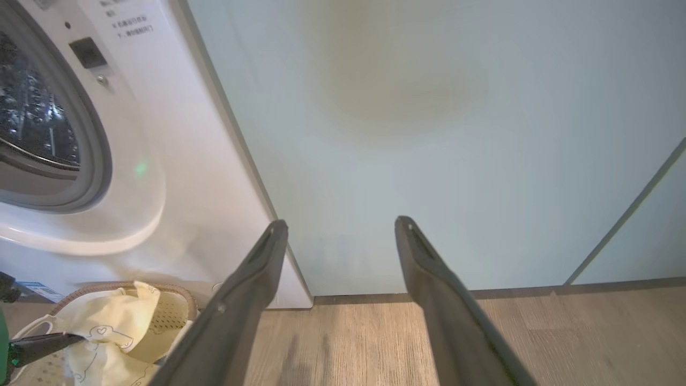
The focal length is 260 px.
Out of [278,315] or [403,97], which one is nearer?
[403,97]

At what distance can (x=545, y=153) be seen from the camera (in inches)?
9.48

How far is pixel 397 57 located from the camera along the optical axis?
184 millimetres

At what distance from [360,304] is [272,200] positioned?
1.077ft

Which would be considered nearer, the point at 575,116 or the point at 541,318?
the point at 575,116

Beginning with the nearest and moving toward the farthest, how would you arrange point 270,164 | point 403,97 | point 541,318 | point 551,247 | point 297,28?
1. point 297,28
2. point 403,97
3. point 270,164
4. point 551,247
5. point 541,318

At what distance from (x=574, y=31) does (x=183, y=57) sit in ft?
0.914

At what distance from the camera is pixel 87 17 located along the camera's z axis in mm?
165

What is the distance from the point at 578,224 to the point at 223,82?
41.9 cm

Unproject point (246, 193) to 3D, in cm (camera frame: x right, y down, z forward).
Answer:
(-10.4, -0.1, 28.0)

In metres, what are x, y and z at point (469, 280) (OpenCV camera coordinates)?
(0.199, 0.135, 0.407)

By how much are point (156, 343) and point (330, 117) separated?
493 mm

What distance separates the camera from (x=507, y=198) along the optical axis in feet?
0.923

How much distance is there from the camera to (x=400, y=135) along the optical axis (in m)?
0.229

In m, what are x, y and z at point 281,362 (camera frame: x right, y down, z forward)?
(-0.108, 0.295, 0.455)

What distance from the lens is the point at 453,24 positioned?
170 millimetres

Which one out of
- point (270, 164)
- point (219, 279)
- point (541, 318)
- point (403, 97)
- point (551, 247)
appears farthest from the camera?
point (541, 318)

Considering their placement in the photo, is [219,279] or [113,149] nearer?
[113,149]

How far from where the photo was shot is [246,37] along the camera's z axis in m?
0.176

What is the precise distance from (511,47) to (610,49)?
7.7 centimetres

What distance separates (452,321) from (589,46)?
0.232 meters

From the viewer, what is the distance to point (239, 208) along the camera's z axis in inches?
11.70

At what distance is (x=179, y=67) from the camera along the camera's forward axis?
0.190 metres
